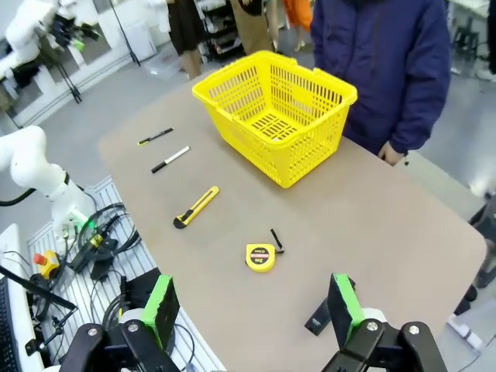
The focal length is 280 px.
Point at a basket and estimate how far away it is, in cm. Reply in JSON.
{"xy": [280, 111], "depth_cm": 83.4}
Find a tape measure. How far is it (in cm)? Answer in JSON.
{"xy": [260, 255], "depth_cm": 56.4}
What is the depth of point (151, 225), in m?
0.689
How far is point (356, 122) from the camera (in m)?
0.856
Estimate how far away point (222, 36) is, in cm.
286.5
